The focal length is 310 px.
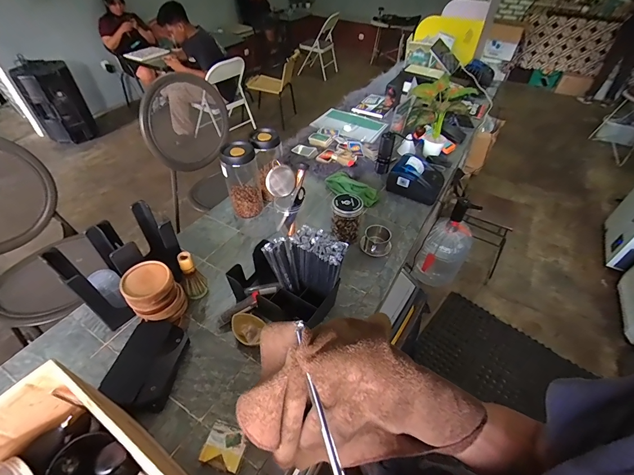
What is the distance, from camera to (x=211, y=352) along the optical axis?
71.6 cm

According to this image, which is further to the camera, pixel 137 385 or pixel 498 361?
pixel 498 361

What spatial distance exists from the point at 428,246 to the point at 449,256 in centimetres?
14.5

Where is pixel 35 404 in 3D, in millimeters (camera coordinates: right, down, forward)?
(-397, 236, 440)

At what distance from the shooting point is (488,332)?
6.227 feet

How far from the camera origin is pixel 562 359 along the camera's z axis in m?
1.80

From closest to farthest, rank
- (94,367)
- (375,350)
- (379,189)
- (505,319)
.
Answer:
1. (375,350)
2. (94,367)
3. (379,189)
4. (505,319)

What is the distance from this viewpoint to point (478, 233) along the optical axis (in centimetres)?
228.2

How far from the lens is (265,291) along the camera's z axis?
0.80 m

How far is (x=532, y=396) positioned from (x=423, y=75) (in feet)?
5.67

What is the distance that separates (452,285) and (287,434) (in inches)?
78.09

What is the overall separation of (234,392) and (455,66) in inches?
78.55

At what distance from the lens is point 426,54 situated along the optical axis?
1.95 metres

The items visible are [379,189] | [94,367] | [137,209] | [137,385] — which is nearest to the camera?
[137,385]

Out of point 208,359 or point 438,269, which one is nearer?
point 208,359

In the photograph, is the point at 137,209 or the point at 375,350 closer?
the point at 375,350

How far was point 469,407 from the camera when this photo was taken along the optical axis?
36.4cm

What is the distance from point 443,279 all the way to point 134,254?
1878 millimetres

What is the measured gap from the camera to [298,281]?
72.4 cm

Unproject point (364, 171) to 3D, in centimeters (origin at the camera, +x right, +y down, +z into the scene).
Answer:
(19.0, -26.6, 126.4)

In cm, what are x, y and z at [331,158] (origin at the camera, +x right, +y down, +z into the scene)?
(6.1, -32.1, 126.6)

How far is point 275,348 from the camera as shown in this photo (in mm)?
358

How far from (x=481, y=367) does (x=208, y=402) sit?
1662 mm
